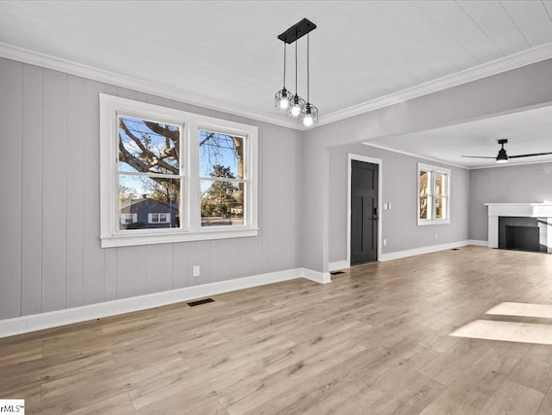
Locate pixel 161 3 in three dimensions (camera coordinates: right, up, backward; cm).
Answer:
(-81, 144, -211)

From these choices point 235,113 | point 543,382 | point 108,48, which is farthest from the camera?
point 235,113

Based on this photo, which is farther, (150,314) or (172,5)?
(150,314)

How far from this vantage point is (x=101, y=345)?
2.64 metres

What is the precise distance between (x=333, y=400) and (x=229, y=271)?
2623 millimetres

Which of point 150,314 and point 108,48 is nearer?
point 108,48

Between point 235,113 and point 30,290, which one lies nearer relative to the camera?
point 30,290

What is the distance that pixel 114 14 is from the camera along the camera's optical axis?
2251 millimetres

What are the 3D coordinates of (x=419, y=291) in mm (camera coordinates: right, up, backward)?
(2100, -1219, -4209)

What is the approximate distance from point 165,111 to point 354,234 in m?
4.17

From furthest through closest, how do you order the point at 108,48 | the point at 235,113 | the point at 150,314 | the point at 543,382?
the point at 235,113 → the point at 150,314 → the point at 108,48 → the point at 543,382

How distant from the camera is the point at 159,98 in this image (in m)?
3.65

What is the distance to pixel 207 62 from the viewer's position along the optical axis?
2957 mm

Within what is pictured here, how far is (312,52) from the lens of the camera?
2.71 meters

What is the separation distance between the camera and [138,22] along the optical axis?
7.71 ft

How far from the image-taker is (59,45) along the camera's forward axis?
2727mm

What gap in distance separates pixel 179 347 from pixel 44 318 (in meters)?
1.48

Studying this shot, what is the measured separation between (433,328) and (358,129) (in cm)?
267

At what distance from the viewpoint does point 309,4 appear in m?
2.06

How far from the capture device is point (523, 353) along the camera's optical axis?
2.39 metres

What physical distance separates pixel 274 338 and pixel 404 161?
231 inches

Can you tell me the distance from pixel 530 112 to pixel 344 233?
3.38 metres

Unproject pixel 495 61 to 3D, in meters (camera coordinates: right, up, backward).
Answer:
(2.09, 1.38, -2.71)
